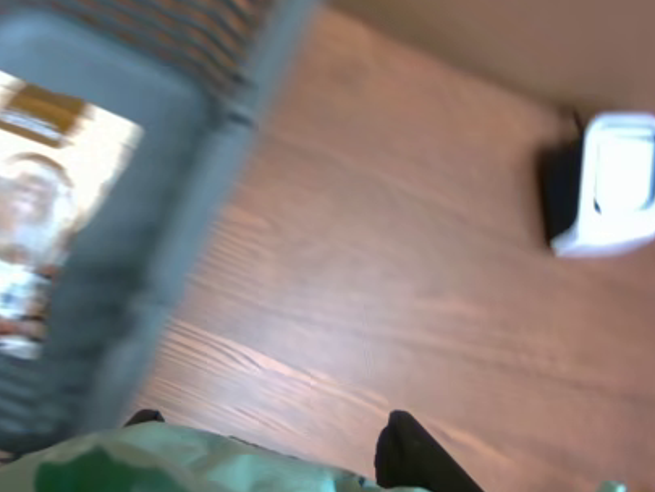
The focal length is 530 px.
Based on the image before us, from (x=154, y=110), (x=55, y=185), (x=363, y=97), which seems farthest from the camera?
(x=363, y=97)

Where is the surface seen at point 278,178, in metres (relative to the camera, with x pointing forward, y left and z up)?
(0.537, 0.051, 0.068)

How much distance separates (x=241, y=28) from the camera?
383 mm

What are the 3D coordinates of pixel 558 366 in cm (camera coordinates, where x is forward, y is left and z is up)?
(57.9, -23.9, -12.6)

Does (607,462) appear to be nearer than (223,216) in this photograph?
No

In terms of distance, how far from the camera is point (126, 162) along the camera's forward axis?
46.3cm

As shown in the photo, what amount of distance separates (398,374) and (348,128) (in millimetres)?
260

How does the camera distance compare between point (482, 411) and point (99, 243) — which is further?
point (482, 411)

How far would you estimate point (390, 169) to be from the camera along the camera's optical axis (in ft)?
1.888

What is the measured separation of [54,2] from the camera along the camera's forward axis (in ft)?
1.454

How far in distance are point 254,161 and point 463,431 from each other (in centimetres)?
34.0

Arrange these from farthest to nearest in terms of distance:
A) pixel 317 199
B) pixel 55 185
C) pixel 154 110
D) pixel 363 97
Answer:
pixel 363 97 → pixel 317 199 → pixel 154 110 → pixel 55 185

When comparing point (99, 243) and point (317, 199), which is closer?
point (99, 243)

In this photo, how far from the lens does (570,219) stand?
0.561m

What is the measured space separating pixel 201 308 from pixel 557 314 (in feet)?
1.239

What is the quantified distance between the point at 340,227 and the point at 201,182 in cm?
32.3

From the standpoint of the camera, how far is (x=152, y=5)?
0.410m

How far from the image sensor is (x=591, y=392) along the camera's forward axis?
1.913 ft

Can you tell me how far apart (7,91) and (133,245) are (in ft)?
0.578

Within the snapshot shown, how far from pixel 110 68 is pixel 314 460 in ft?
1.360

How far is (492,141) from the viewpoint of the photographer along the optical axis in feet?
2.031

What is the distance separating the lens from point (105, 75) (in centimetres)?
47.5

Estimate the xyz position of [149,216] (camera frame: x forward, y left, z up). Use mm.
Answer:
(458, 160, 27)
